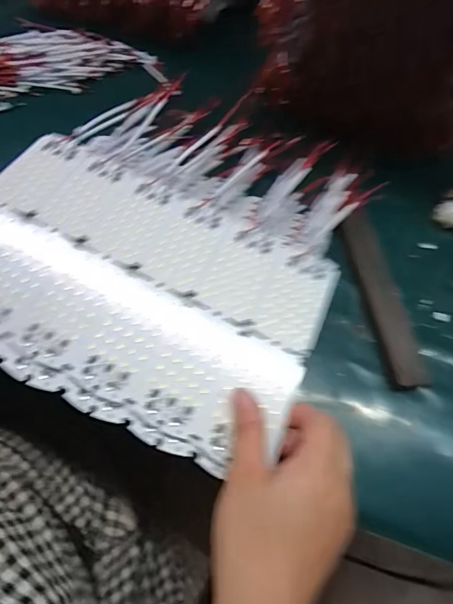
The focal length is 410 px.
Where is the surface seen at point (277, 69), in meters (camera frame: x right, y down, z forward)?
(0.067, -0.311, 0.502)

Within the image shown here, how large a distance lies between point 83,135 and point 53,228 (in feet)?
0.360

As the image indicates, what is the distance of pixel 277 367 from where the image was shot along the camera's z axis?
1.023 ft

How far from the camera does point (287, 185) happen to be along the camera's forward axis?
44.1 centimetres

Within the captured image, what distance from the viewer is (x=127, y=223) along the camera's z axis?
0.336 meters

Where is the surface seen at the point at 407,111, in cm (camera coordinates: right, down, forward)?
(23.7, -25.3, 51.0)

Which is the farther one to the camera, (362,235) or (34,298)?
(362,235)

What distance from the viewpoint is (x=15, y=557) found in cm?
21.4

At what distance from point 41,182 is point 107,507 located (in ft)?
0.938

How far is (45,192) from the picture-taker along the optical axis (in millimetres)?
336

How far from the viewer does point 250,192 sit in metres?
0.448

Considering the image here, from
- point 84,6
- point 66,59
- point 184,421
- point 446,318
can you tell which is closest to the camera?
point 184,421

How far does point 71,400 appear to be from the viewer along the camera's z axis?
288mm

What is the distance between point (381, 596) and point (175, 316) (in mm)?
402

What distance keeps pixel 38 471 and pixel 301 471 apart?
0.229m

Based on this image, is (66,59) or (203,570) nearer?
(203,570)

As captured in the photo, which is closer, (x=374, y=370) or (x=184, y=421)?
(x=184, y=421)

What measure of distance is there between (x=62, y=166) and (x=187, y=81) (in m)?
0.322

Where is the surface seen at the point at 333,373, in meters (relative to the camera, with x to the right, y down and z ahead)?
(0.094, 0.060, 0.377)

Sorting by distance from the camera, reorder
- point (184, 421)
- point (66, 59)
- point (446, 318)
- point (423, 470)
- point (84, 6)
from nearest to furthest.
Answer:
point (184, 421), point (423, 470), point (446, 318), point (66, 59), point (84, 6)

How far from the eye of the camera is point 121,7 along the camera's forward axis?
0.541 m

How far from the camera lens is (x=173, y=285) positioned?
0.323 metres

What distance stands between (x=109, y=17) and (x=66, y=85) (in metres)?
0.168
